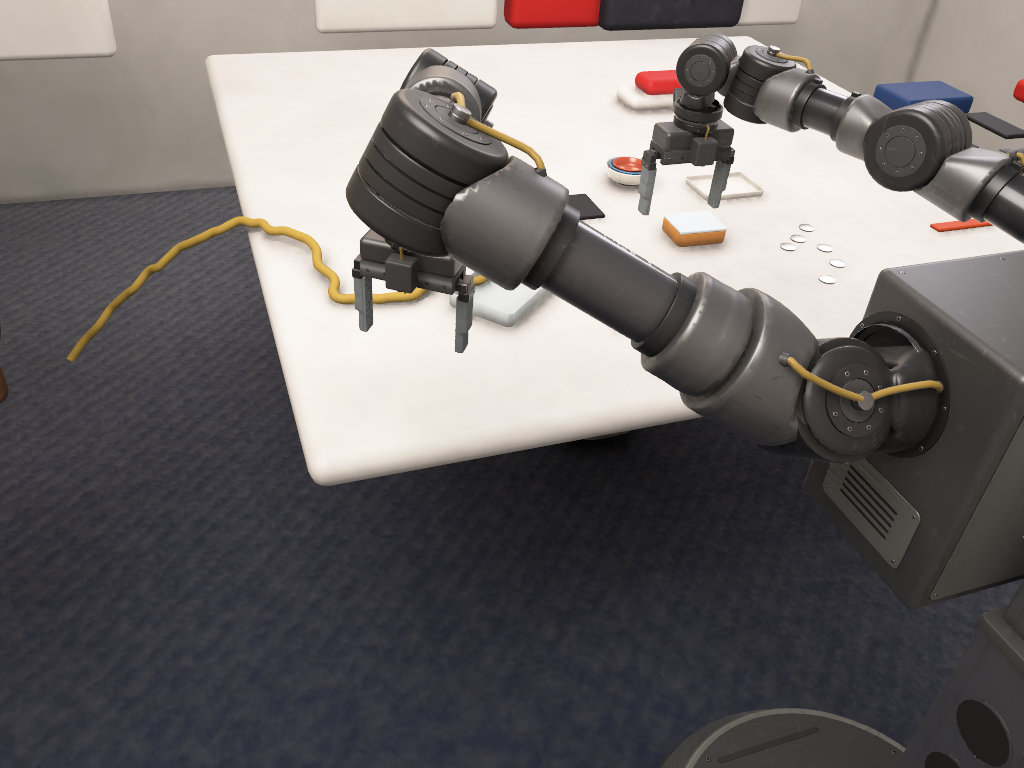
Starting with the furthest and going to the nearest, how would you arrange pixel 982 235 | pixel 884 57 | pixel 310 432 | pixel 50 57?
1. pixel 884 57
2. pixel 50 57
3. pixel 982 235
4. pixel 310 432

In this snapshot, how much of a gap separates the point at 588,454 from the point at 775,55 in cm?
133.2

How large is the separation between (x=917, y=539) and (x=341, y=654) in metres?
1.303

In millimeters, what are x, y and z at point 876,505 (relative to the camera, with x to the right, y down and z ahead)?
(342, 114, 839)

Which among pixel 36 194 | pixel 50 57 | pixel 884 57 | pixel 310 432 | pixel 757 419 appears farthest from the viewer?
pixel 884 57

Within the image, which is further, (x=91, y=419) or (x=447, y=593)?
(x=91, y=419)

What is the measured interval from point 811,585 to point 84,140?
2844mm

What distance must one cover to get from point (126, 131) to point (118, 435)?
1468 mm

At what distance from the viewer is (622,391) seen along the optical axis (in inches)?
51.16

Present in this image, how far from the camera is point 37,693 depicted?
5.567 ft

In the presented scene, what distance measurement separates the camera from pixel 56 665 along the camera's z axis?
1748 millimetres

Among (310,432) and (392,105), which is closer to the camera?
(392,105)

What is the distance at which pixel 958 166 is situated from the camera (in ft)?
3.397

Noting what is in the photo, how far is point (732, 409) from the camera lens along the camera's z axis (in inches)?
28.03

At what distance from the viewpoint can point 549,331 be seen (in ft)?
4.638

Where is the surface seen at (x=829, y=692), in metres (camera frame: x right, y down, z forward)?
(0.646, 0.628, 1.819)

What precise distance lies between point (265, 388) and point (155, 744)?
1075 millimetres

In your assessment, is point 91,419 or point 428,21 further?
point 428,21

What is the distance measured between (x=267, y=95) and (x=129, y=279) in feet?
3.424

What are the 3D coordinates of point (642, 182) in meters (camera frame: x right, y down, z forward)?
(0.193, -0.298, 1.323)

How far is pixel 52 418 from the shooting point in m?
2.328

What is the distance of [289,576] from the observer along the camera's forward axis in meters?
1.964

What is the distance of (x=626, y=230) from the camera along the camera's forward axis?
171.5 cm
